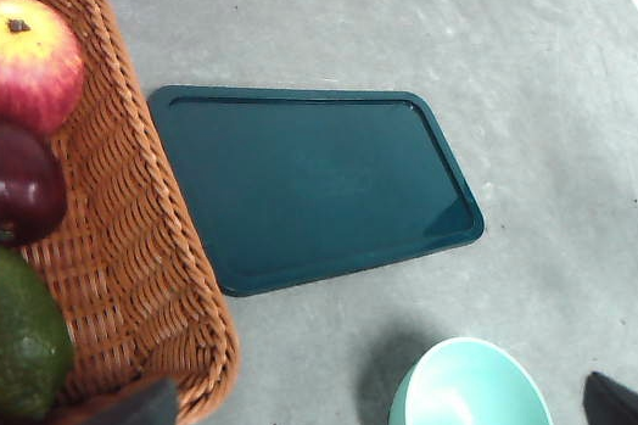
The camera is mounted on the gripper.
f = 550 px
Q: What forward advance puts the fingertips level with the avocado?
A: 4.2 inches.
Q: In the wrist cam, what up/down offset separates the end effector's pointing axis from the red apple-like fruit located at (34, 67)?
A: 2.5 inches up.
Q: How far would the fingers have to move in a straight line to touch the brown wicker basket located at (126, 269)?
A: 9.2 inches.
Q: Measure the sideways offset of the avocado from the jaws.
A: 6.1 inches left.
